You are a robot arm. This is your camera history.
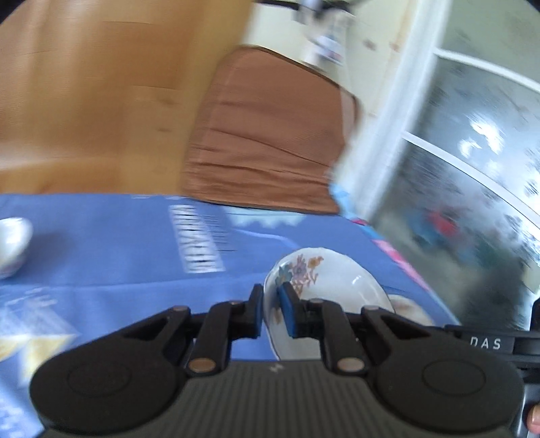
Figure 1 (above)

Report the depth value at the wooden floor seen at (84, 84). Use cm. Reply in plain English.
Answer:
About 28.8 cm.
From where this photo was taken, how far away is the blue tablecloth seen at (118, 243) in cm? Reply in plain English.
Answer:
27.7 cm from the camera.
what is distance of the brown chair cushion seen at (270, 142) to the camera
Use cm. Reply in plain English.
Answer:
Depth: 50.7 cm.
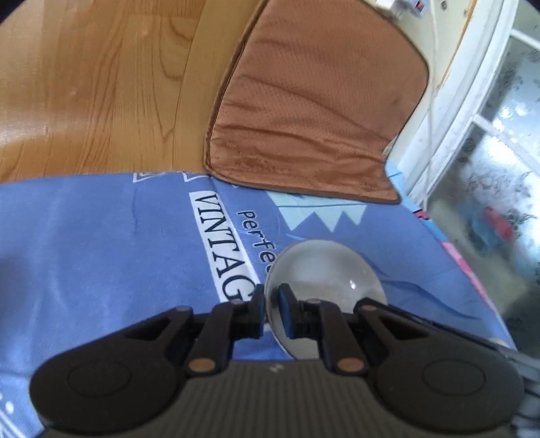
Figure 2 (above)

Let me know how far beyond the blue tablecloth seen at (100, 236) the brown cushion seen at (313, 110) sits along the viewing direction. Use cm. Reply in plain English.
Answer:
Roughly 16.9 cm farther from the camera.
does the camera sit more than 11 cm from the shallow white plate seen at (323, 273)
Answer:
Yes
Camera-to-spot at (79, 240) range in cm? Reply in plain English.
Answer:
16.3 cm from the camera.
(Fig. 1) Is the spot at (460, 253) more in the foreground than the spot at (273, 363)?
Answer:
No
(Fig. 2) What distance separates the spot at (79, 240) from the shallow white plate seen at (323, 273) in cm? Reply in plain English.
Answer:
roughly 19.9 cm
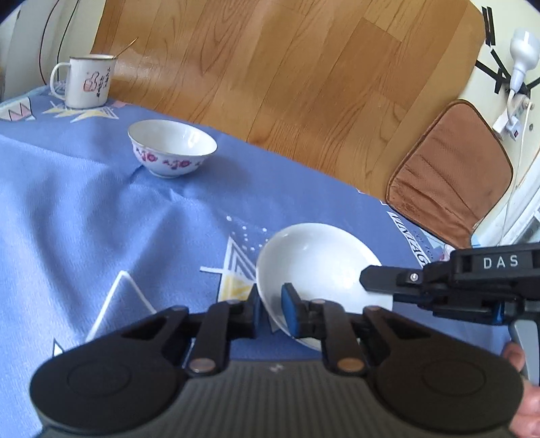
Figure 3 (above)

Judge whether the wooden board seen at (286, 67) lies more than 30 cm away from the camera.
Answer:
Yes
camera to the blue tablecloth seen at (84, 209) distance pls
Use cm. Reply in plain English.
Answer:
I'd say 14.9 cm.
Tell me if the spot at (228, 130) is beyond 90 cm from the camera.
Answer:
No
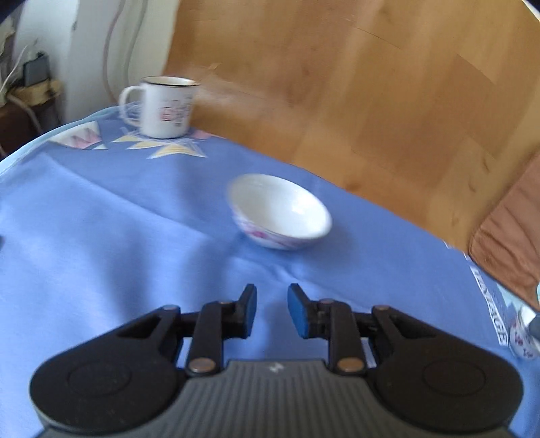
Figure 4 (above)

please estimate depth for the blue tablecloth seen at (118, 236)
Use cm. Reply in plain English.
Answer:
That's 17.7 cm.
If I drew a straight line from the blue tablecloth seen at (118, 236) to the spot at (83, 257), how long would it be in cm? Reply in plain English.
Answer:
It's about 3.7 cm.
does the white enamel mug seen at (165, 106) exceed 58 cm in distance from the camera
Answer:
No
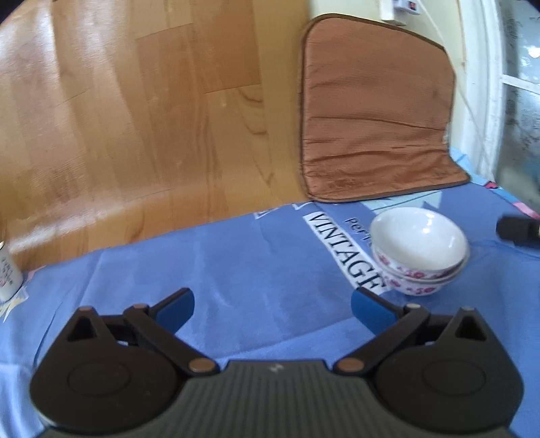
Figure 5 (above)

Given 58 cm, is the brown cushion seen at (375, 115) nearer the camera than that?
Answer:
Yes
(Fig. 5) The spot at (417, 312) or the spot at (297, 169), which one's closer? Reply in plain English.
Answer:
That's the spot at (417, 312).
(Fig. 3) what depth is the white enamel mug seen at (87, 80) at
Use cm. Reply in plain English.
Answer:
It's 24.7 cm away.
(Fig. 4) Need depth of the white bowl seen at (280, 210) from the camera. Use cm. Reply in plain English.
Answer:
24.7 cm or so.
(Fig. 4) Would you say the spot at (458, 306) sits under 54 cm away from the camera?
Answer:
Yes
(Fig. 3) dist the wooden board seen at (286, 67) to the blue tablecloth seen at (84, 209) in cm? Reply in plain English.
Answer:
Straight line: 40.0 cm.
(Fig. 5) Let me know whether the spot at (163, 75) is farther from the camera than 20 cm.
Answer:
Yes
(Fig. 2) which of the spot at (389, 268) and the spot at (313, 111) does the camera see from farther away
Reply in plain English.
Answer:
The spot at (313, 111) is the more distant one.
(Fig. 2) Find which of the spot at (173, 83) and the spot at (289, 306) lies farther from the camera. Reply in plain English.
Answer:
That's the spot at (173, 83).
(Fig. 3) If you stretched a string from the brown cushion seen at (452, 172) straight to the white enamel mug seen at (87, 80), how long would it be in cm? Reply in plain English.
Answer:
74.1 cm or so.
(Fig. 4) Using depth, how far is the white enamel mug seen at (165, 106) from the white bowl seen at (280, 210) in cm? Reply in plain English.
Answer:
Estimated: 22.8 cm.
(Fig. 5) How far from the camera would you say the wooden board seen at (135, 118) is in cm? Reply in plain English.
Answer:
That's 31.7 cm.
